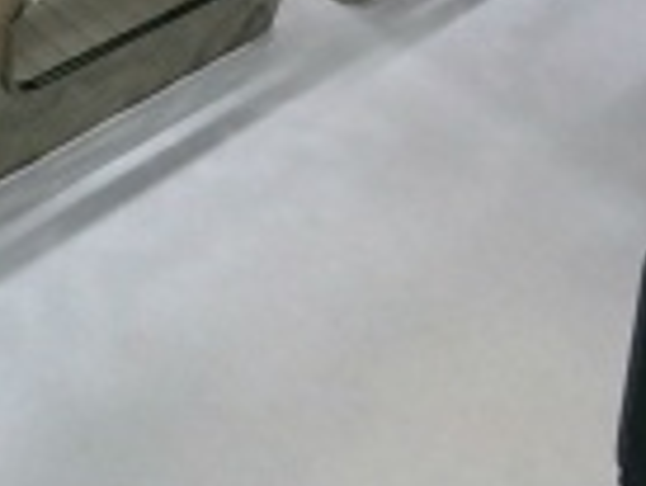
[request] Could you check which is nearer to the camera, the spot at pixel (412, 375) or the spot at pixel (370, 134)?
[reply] The spot at pixel (412, 375)
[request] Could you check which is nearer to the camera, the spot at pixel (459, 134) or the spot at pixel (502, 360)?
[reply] The spot at pixel (502, 360)
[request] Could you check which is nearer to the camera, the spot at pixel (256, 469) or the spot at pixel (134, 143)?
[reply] The spot at pixel (256, 469)
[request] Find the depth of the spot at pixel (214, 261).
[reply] Around 261 mm
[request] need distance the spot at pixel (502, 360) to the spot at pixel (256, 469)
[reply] Around 75 mm
